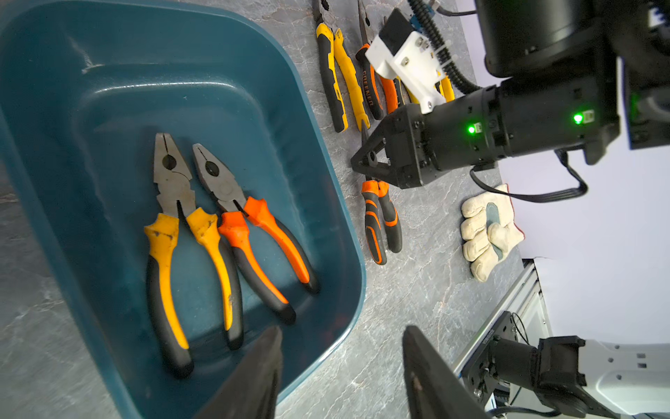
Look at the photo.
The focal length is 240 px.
Q1. Where would you grab the teal storage box at [115, 72], its right or left side, to pull it out toward the nearest side edge of the image?
A1. Left.

Q2. If the robot kept only the right half of the image, would the part of the teal storage box at [115, 72] still be visible?
A2. No.

